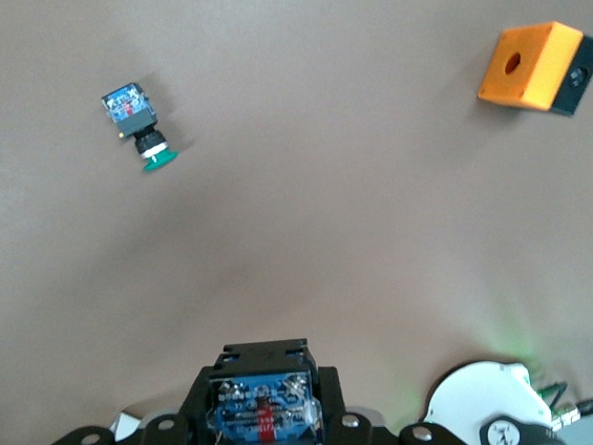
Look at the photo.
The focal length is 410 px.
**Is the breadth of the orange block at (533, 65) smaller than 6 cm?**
No

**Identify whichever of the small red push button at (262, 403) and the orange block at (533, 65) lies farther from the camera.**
The orange block

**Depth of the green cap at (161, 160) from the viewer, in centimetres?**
39 cm

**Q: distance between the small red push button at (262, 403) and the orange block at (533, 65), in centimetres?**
41 cm

